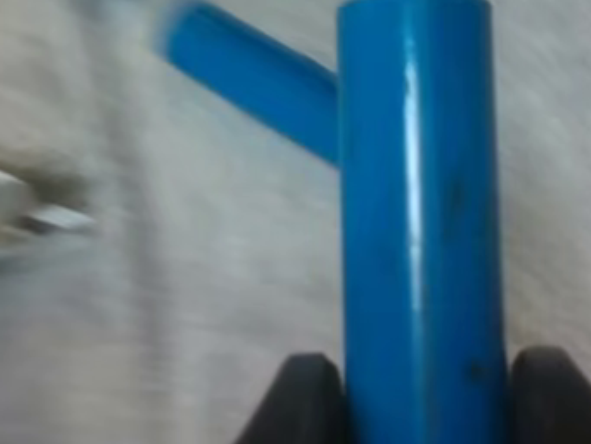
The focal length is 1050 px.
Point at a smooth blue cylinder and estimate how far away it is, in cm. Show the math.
Pixel: (420, 198)
Edges: (344, 250), (500, 246)
Span in pixels = sqrt((500 - 344)^2 + (250 - 246)^2) = 156 px
True span ≈ 1.4 cm
Depth = focal length * true span / span in pixels = 1050 * 1.4 / 156 = 9.4 cm
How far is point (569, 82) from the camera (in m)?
0.234
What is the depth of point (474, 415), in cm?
9.2
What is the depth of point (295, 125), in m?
0.239
